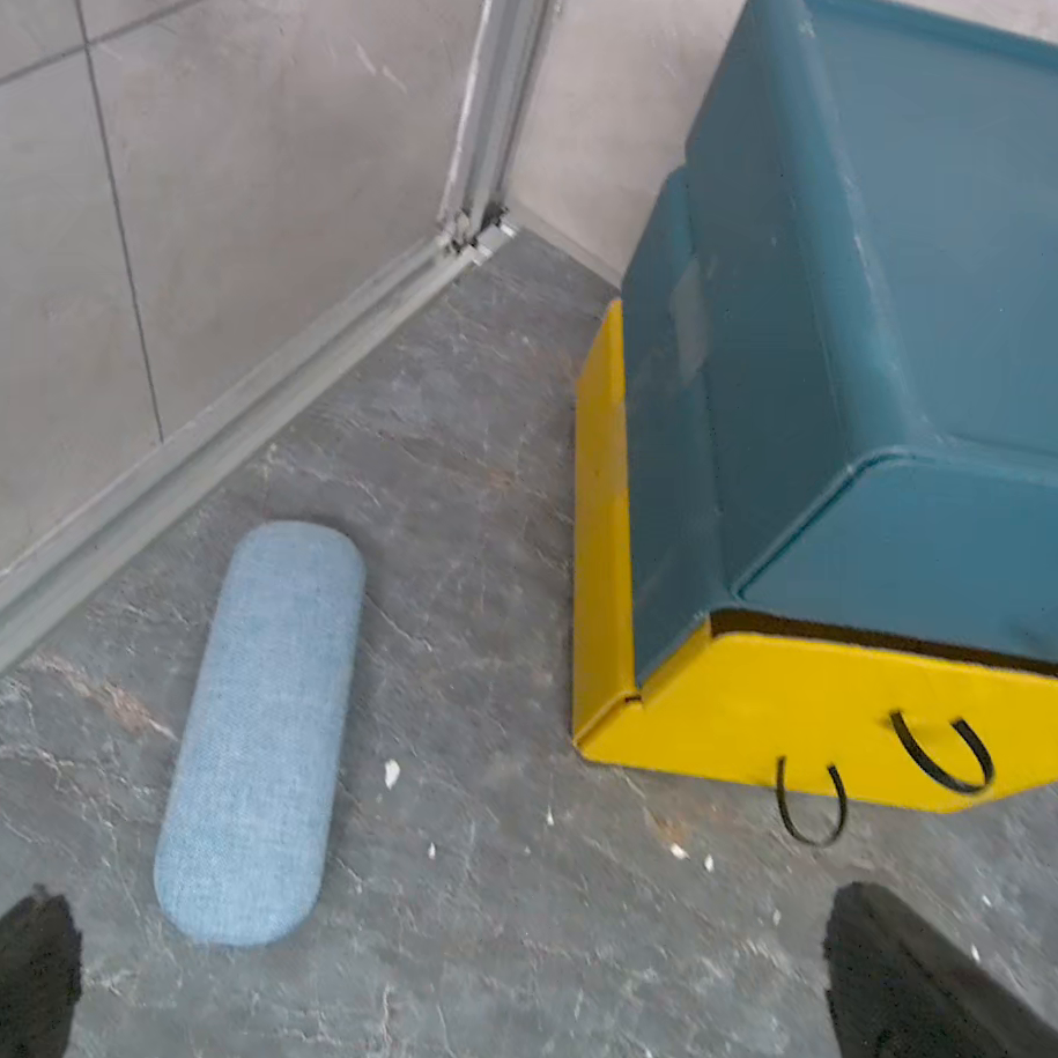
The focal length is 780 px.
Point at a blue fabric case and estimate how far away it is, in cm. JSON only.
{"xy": [259, 729], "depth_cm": 29.9}
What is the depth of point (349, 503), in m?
0.401
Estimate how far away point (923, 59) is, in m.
0.272
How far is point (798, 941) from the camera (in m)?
0.330
